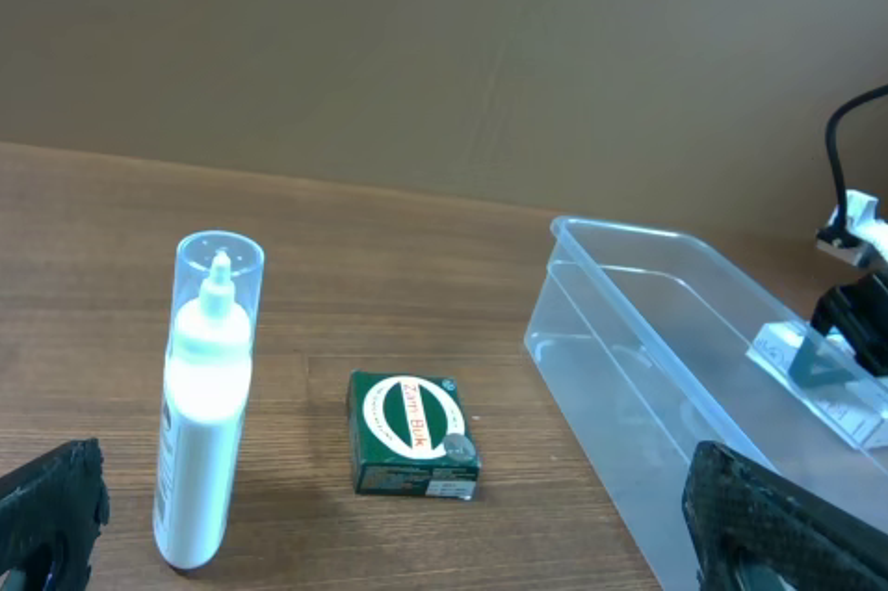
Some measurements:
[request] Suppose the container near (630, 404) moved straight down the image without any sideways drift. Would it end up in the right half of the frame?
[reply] yes
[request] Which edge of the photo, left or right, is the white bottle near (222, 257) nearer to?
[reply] left
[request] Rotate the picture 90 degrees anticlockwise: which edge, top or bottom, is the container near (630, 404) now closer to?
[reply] top
